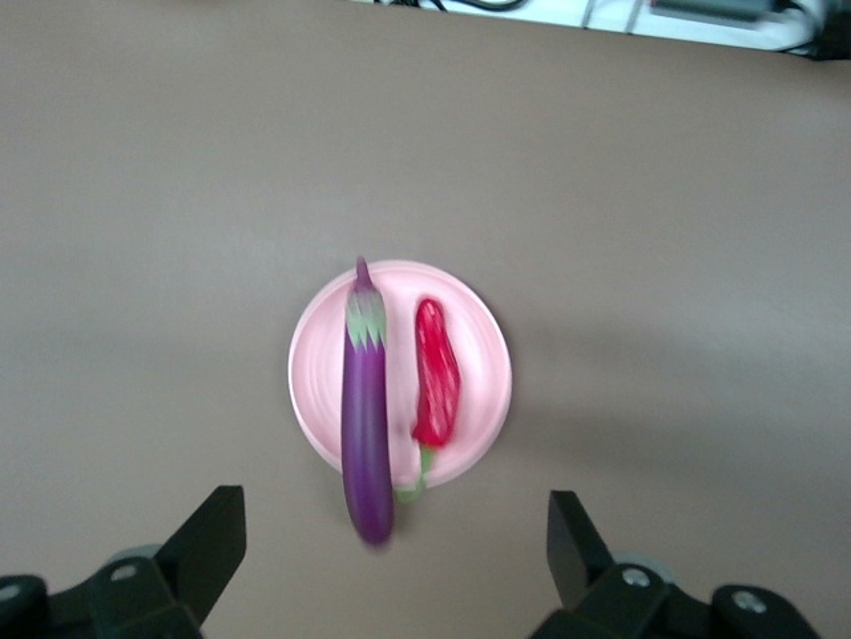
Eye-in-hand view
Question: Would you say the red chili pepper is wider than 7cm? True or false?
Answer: false

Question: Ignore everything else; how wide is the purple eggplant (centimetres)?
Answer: 3.7cm

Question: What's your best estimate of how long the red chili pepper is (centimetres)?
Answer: 12.8cm

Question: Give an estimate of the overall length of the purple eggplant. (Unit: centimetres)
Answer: 24.8cm

